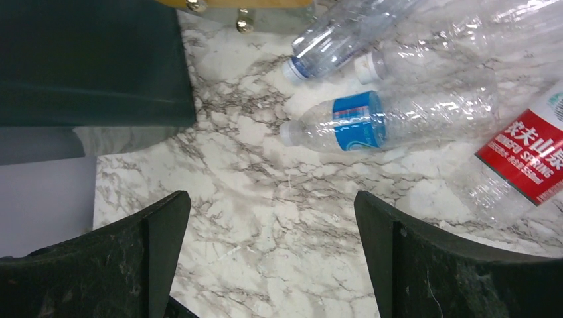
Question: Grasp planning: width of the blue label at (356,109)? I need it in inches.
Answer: Close to 2 in.

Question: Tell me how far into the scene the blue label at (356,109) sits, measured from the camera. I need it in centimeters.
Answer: The blue label at (356,109) sits about 29 cm away.

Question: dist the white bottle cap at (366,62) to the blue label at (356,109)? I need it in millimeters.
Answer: About 52 mm apart.

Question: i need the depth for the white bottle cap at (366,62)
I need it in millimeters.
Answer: That's 294 mm.

